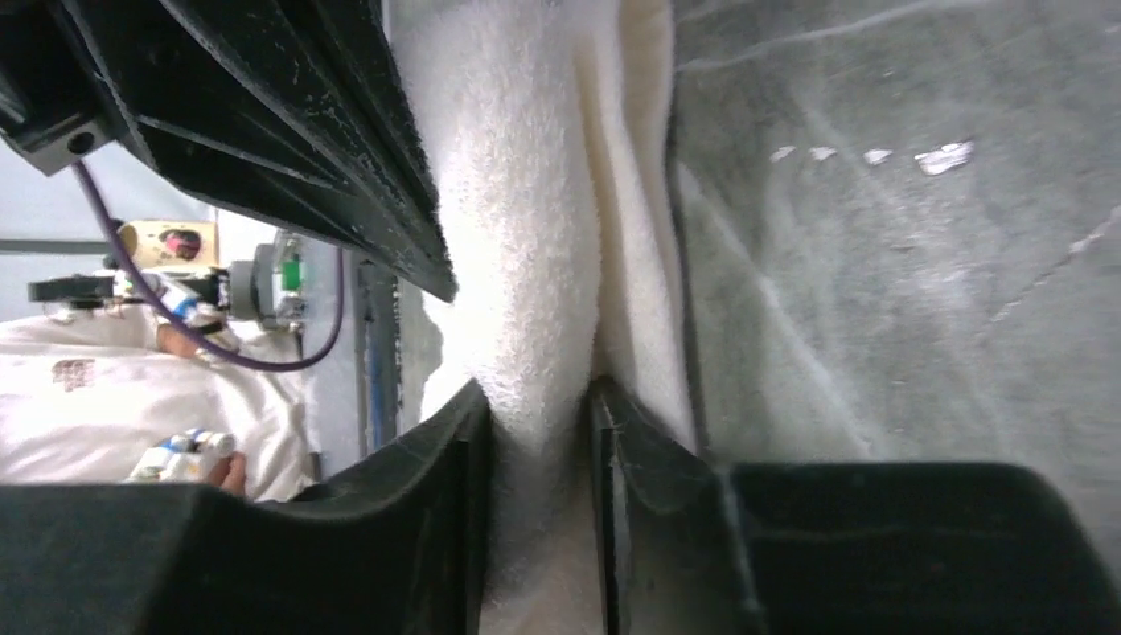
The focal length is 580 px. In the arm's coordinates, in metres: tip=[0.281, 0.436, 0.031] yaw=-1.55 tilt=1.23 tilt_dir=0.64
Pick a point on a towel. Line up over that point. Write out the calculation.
Towel: at (529, 199)
Going straight down, the gripper lands at: (616, 381)
Offset right in the image ≈ 0.024 m, ignoring height (the point only appears left of the landing spot because of the viewpoint)
Offset up in the image ≈ 0.043 m
Image right, in the arm's axes = (cos(yaw), sin(yaw)) = (cos(-1.55), sin(-1.55)) = (0.021, -1.000)
Image up, in the arm's axes = (-sin(yaw), cos(yaw)) = (1.000, 0.021)
Move = offset right · image right + offset up · image up = 0.024 · (0.021, -1.000) + 0.043 · (1.000, 0.021) = (0.044, -0.023) m
Goal = tip + move = (0.281, 0.436) + (0.044, -0.023) = (0.325, 0.413) m
Length of the move = √(0.044² + (-0.023)²) = 0.050 m
Lined up before the move (within 0.02 m)? 0.050 ≥ 0.02, so no
